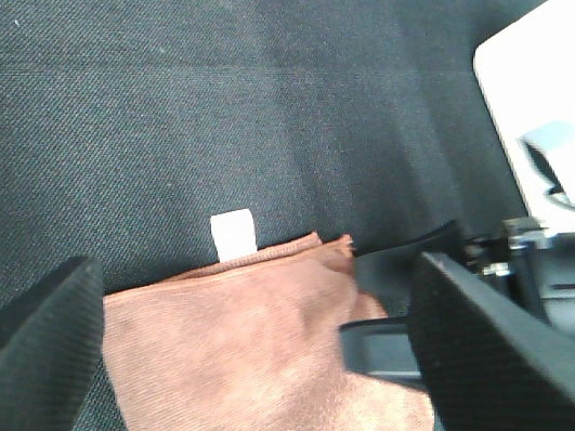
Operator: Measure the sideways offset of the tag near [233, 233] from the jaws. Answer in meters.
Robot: 0.011 m left, approximately.
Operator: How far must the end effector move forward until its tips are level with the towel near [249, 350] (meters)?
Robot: That'd be 0.141 m.
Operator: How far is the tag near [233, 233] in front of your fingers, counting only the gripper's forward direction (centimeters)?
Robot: About 17.9 cm.
